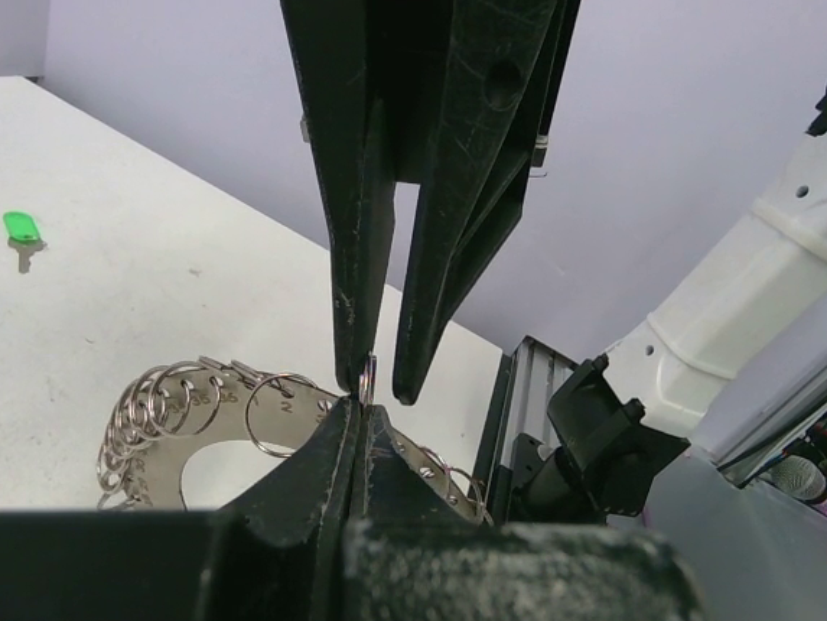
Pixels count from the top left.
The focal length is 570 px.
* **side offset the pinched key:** 0.294 metres to the left
